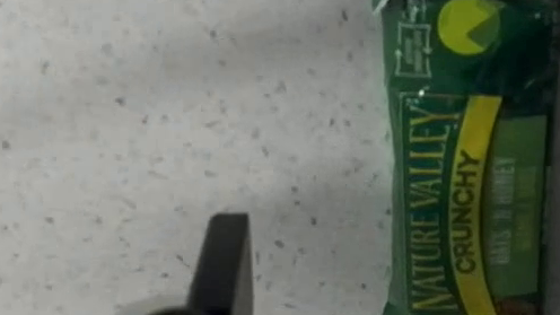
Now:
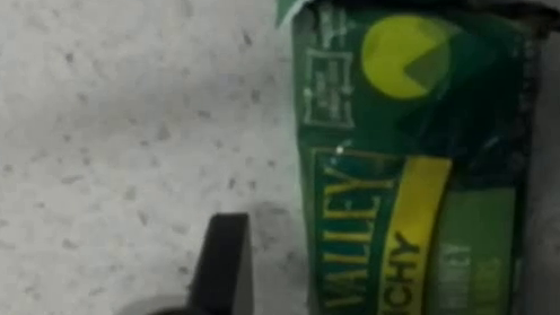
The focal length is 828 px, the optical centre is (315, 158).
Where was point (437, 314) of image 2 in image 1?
[491, 208]
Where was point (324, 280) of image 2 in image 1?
[409, 187]
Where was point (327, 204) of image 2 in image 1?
[412, 132]
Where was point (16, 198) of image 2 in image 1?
[170, 140]
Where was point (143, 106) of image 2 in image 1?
[267, 68]
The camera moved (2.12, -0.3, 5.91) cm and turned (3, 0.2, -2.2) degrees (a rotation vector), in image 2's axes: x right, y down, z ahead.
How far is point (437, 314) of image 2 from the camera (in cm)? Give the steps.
Same point in image 1: (491, 208)
Lens distortion: small
Corrected for the turn = (491, 208) rotated by (-3, -0.2, 2.2) degrees = (486, 258)
Parallax in y = 258 − 314 = -56 px
Pixels from centre = 258 − 158 = 100 px
Depth = (focal length × move down − pixels from centre × move ahead) / parallax = (828 × (-0.3) − 100 × 5.91) / (-56) = (-248.4 − 591) / (-56) = -839.4 / (-56) = 15.0 cm
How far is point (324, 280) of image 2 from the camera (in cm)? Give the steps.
Same point in image 1: (409, 187)
Lens distortion: small
Corrected for the turn = (409, 187) rotated by (-3, -0.2, 2.2) degrees = (404, 234)
Parallax in x = 404 − 324 = 80 px
Pixels from centre = 404 − 315 = 89 px
Depth = (focal length × move right − pixels from centre × move ahead) / parallax = (828 × 2.12 − 89 × 5.91) / 80 = (1755.36 − 525.99) / 80 = 1229.37 / 80 = 15.4 cm
